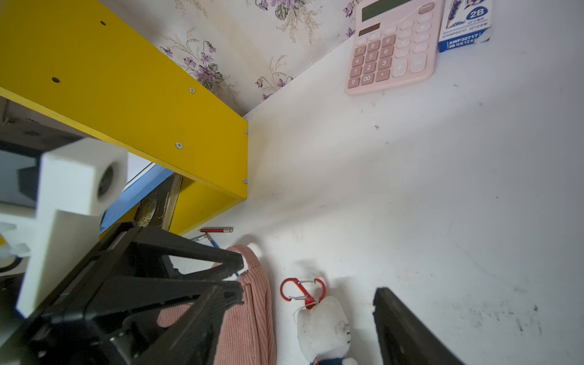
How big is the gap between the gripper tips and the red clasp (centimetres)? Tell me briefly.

The gap is 16.1 cm.

